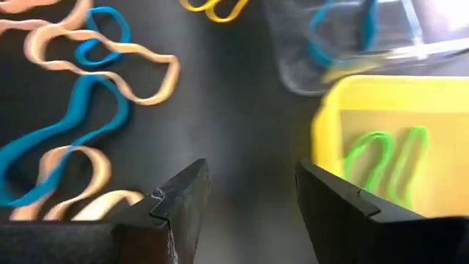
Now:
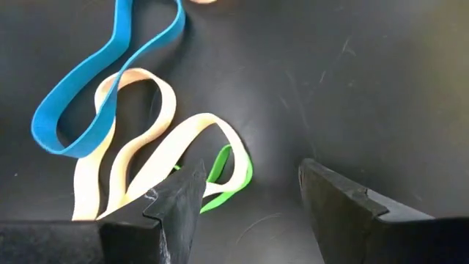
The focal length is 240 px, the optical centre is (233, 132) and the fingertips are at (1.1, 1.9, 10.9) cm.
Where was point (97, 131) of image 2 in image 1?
[43, 188]
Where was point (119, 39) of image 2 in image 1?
[71, 123]
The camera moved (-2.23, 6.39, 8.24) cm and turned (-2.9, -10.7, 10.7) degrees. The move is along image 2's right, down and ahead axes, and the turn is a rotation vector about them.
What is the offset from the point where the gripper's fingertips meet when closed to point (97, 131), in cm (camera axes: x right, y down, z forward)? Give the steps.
In image 1: (43, 188)
Lens distortion: small
Corrected for the turn = (43, 188) rotated by (2.9, 10.7, -10.7) degrees = (119, 196)
Parallax in y = 196 - 131 = 65 px
Pixels from centre = 196 - 132 = 64 px
Depth = (focal length * move down - pixels from centre * move ahead) / parallax = (240 * 6.39 - 64 * 8.24) / 65 = (1533.6 - 527.36) / 65 = 1006.24 / 65 = 15.5 cm
Right of the camera = (x - centre x) * depth / focal length = (97 - 233) * 15.5 / 240 = -8.8 cm
Down from the camera = (y - centre y) * depth / focal length = (131 - 132) * 15.5 / 240 = -0.1 cm
From the fingertips = (right, down, depth) - fingertips = (-8.8, -0.1, 15.5) - (1.1, 1.9, 10.9) = (-9.9, -2.0, 4.6) cm
Would closing now pinch that exact spot? no
